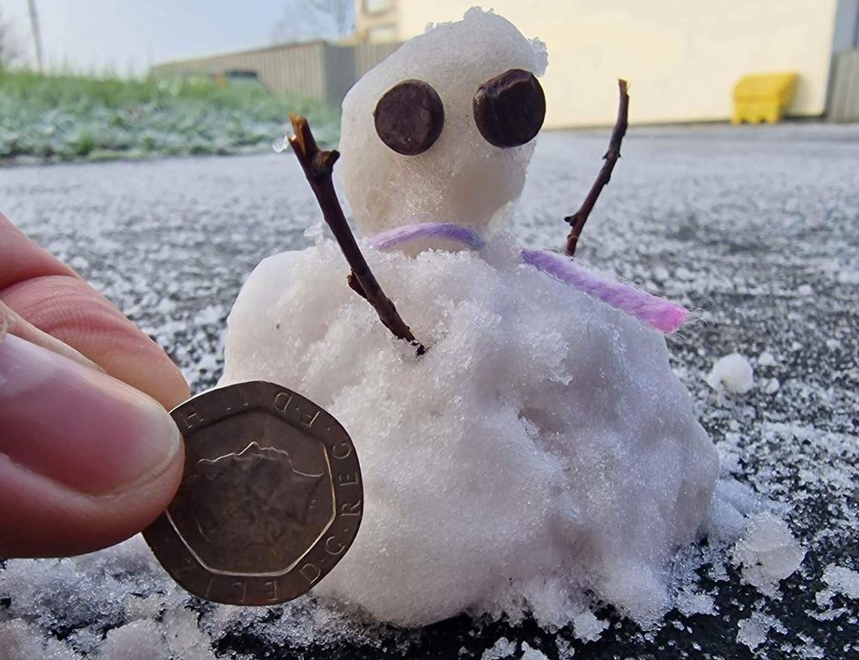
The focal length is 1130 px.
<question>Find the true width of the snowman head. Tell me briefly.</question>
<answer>Around 2.1 centimetres across.</answer>
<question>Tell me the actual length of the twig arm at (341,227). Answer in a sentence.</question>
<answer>It measures roughly 2.6 centimetres.</answer>
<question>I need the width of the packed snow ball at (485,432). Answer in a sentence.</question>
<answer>My estimate is 5.4 centimetres.</answer>
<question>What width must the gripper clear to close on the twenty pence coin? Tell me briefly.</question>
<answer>roughly 2.2 centimetres</answer>
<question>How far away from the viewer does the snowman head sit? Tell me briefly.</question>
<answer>Roughly 12.3 centimetres from the viewpoint.</answer>
